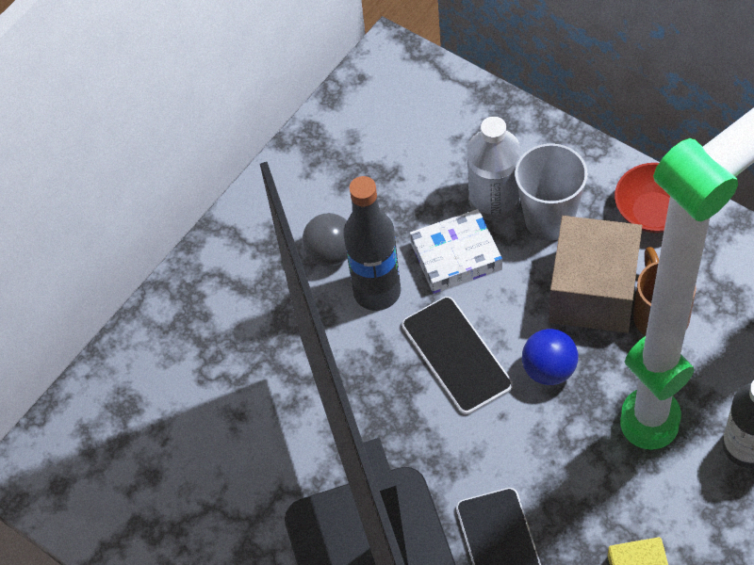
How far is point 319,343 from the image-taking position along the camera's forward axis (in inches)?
60.43

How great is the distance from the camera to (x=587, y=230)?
198.1cm

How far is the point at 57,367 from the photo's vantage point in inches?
82.77

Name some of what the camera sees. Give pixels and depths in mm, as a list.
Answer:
- cup [549, 183]: 2072 mm
- ball [549, 357]: 1919 mm

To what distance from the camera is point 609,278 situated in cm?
194.5

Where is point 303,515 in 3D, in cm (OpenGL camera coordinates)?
(-8.4, -26.9, -189.7)

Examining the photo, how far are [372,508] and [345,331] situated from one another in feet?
1.844

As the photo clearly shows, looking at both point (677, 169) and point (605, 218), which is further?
point (605, 218)

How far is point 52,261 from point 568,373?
62.7cm

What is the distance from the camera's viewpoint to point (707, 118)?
2.237 metres

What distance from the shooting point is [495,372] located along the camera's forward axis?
197.5 centimetres

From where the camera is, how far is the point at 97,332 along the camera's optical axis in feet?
7.039

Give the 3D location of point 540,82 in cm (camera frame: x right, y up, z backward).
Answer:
(24.1, 29.5, -242.7)

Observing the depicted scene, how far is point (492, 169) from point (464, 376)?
9.98 inches

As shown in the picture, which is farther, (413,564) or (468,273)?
(468,273)

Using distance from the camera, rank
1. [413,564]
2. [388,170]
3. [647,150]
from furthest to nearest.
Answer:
[647,150], [388,170], [413,564]

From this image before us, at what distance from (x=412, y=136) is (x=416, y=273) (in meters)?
0.211

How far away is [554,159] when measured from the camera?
6.680 feet
